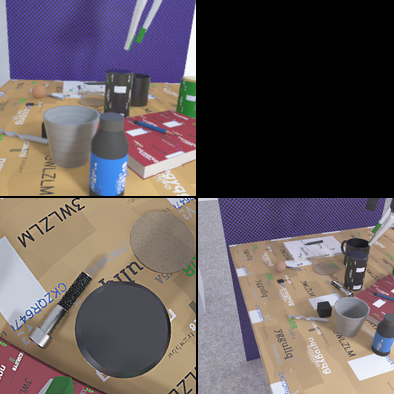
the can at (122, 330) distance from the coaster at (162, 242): 0.182 meters.
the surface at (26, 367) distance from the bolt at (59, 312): 0.067 meters.
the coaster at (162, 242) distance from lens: 0.308 meters.
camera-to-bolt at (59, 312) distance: 0.265 meters.
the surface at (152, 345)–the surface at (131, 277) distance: 0.148 meters.
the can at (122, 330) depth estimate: 0.163 meters.
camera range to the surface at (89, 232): 0.307 meters.
